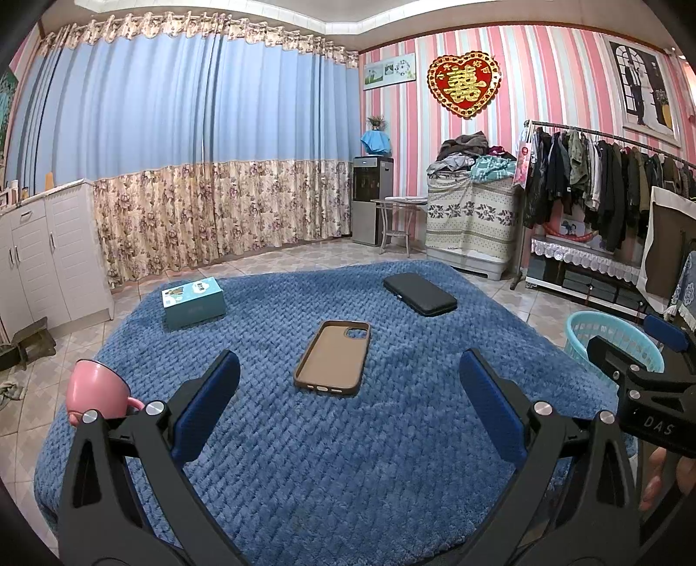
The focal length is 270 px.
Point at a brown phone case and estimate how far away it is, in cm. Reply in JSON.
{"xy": [333, 357], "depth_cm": 33.2}
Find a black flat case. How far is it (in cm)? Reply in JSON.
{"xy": [420, 294], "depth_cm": 48.2}
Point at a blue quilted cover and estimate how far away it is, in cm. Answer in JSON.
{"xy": [331, 436], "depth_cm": 21.7}
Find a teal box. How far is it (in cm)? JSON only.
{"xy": [192, 303], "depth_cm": 38.4}
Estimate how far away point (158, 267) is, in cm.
192.1
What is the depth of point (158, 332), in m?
0.353
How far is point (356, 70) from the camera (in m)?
2.747
